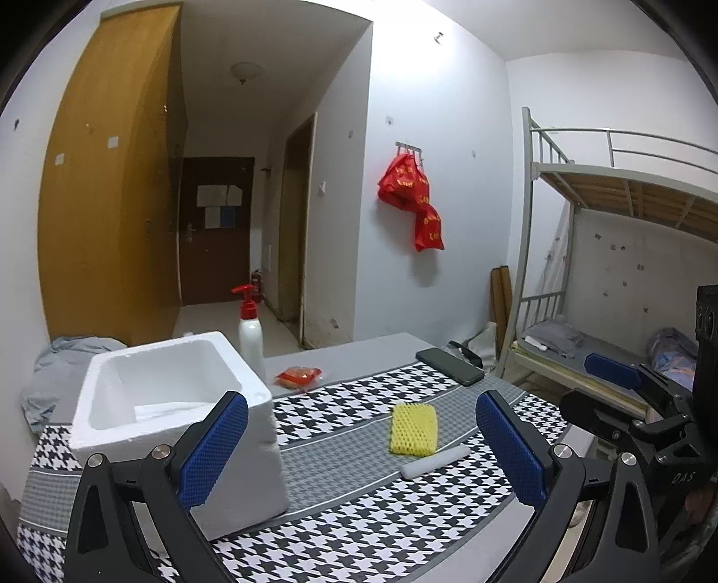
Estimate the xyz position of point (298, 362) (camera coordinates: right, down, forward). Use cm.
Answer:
(-13.9, 11.1, 59.3)

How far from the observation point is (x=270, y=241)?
313.5cm

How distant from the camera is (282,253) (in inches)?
109.83

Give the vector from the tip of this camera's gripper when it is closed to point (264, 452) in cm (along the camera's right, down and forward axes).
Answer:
(-8.2, 8.4, 7.2)

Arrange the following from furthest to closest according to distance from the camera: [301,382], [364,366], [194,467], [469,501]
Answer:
1. [364,366]
2. [301,382]
3. [469,501]
4. [194,467]

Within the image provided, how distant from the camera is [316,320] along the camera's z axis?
211.8 centimetres

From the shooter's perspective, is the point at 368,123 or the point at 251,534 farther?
the point at 368,123

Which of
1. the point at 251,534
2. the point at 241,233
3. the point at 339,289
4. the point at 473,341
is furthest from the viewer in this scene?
the point at 241,233

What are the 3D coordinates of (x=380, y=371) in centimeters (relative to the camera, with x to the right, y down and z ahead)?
(4.2, 12.6, 58.3)

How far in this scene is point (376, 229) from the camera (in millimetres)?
1509

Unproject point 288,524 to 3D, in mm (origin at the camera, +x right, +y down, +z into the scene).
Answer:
(-78, 227, 224)

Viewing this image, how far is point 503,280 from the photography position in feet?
7.353

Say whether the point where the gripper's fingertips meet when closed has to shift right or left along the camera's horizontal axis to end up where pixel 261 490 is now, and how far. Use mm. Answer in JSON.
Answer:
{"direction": "left", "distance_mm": 93}

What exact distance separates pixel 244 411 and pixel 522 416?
489 mm

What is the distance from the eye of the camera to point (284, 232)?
8.950ft

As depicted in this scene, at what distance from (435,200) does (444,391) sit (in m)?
1.497

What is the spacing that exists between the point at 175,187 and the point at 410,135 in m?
2.778

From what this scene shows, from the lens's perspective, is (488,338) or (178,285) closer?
(488,338)

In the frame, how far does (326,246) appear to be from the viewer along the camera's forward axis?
1.826 m

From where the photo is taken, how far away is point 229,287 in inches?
141.57

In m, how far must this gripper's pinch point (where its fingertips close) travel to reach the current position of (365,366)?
0.475

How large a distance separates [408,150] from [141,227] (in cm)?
174.8

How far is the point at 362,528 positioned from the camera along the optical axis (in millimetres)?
228

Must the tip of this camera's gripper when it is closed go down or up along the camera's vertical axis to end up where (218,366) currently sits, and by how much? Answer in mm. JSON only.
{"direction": "down", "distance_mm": 23}

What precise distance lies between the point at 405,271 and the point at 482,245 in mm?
838

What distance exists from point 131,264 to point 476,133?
2.538m

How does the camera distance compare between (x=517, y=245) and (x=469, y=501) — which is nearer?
(x=469, y=501)
